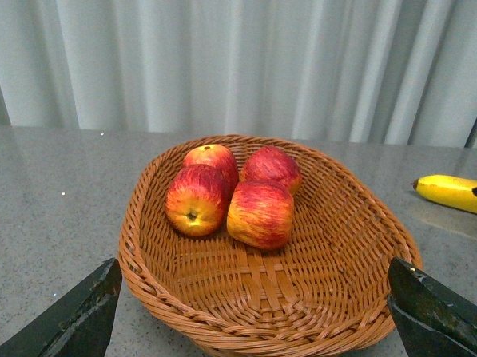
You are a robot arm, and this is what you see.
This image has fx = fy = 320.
What is the apple basket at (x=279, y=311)'s position relative to the fingertips, in the tool frame (metres)? A rough figure will do. Leave out the unit. Count right and down and forward as positive.
0.04, 0.14, 0.10

L/R offset to the long yellow banana from the tips (metres)? A rough figure will do. Leave out the unit. Positive means right.
0.30

tcp to the long yellow banana along the approach axis, how far
[metres] A rough figure will do. Leave out the unit.
0.29

